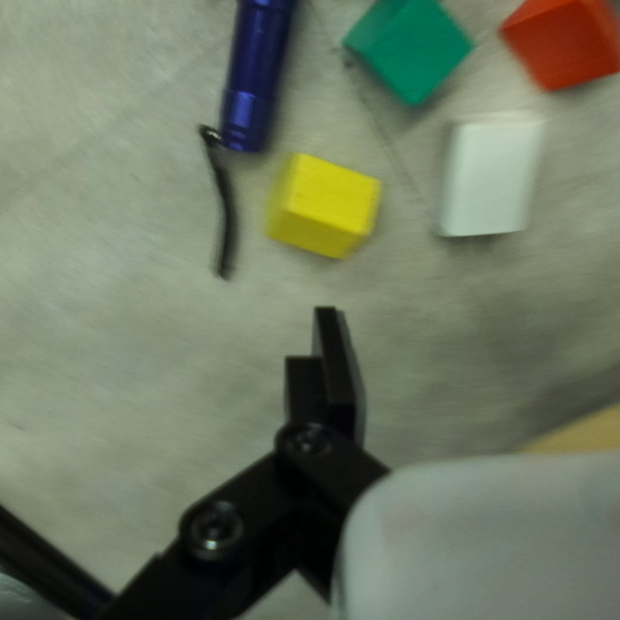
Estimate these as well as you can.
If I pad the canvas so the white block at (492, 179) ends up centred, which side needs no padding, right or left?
Left
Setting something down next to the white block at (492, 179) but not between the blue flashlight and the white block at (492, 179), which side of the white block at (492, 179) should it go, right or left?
Right
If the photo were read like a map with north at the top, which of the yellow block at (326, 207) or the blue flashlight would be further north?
The blue flashlight
